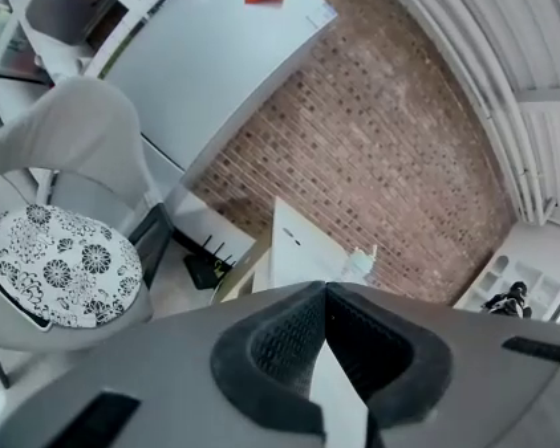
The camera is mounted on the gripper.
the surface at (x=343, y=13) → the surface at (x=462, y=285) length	349.9 centimeters.
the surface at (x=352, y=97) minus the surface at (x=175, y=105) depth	54.7 centimeters.
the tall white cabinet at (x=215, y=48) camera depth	57.8 centimeters.
